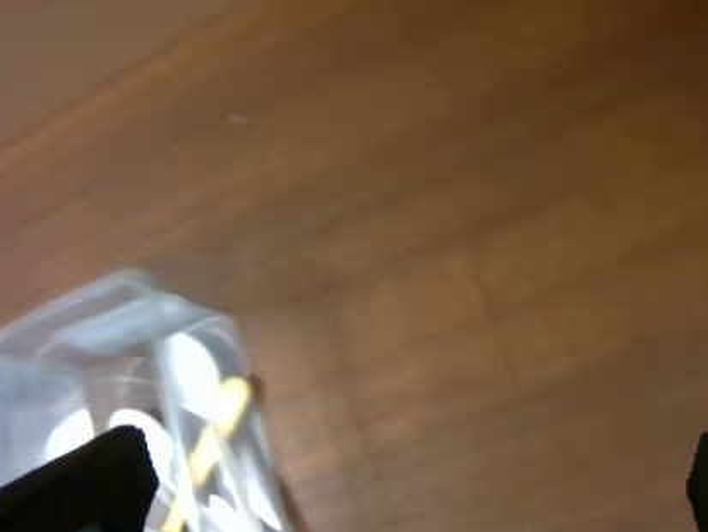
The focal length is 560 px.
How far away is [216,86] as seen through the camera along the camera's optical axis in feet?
1.583

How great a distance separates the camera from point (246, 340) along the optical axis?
41.6cm

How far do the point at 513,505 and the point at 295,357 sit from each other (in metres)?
0.172

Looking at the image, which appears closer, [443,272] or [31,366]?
[443,272]

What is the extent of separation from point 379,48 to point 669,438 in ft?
1.106

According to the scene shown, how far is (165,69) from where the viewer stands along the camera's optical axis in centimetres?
50.9

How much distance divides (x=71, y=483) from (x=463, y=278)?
306 mm

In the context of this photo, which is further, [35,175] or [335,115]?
[35,175]

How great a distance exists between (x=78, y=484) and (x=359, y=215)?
1.091ft

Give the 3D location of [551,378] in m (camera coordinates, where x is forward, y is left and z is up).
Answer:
(0.329, -0.120, -0.068)

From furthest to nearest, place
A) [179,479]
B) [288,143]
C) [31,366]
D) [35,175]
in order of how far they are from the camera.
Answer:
1. [35,175]
2. [31,366]
3. [288,143]
4. [179,479]

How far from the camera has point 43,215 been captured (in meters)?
0.523

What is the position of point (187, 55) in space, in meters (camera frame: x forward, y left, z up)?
(0.504, 0.144, 0.185)

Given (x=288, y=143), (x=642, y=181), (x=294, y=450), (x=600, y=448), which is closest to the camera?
(x=600, y=448)

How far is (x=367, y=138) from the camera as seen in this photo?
1.364 ft

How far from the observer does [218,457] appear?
395 mm

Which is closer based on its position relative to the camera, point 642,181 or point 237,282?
point 642,181

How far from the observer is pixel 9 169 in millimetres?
554

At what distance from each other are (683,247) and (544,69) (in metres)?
0.155

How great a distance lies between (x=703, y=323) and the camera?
0.990ft

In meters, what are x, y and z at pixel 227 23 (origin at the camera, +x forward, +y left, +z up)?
(0.495, 0.109, 0.212)

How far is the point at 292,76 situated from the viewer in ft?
1.493

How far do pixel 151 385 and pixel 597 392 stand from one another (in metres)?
0.317
